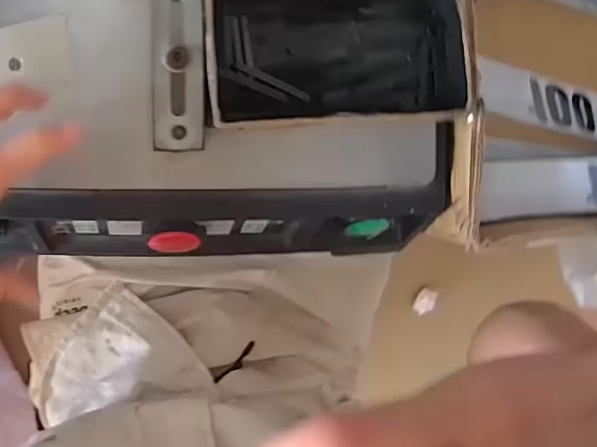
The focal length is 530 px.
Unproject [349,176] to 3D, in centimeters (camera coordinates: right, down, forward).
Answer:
(3.3, -2.9, 34.1)

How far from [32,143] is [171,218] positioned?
135 millimetres

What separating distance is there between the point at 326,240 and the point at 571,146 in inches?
11.07

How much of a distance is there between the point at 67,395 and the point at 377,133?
35.3 centimetres

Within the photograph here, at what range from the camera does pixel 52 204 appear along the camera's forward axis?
1.085 feet

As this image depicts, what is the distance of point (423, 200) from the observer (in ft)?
1.216

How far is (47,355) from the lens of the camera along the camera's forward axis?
43.9cm

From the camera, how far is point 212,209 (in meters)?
0.349

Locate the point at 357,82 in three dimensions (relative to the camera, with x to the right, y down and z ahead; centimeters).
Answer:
(4.0, -8.8, 32.9)

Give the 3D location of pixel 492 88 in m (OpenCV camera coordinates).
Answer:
(0.185, -0.116, 0.457)

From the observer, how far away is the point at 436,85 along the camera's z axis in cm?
34.9

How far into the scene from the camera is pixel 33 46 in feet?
0.908

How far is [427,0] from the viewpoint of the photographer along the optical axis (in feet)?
1.133

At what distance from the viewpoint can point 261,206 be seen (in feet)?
1.161

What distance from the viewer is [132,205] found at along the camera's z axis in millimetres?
333
